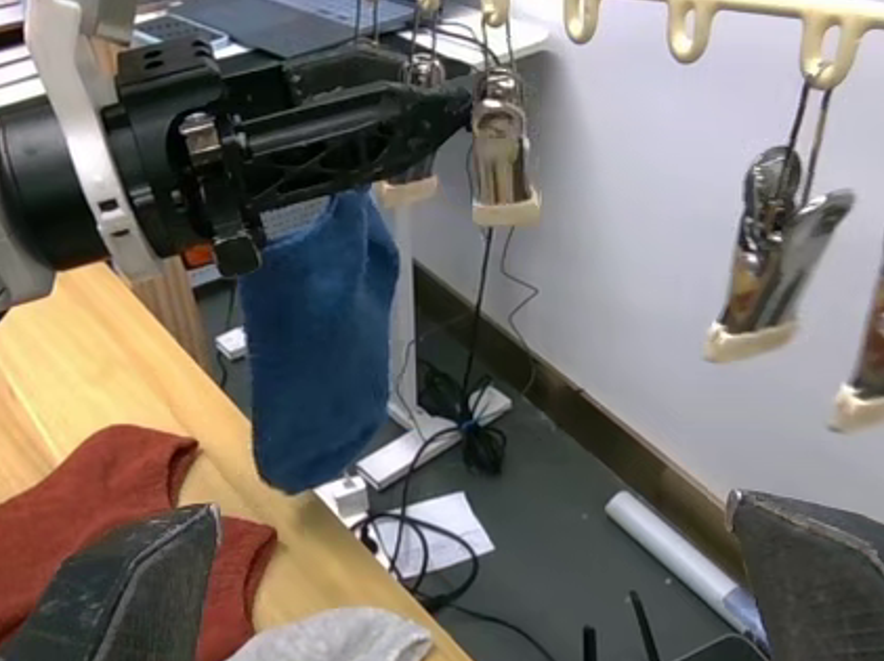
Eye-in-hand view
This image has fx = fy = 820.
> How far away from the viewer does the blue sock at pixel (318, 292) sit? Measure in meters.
I'd estimate 0.341 m.
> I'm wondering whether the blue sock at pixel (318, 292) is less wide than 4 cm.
no
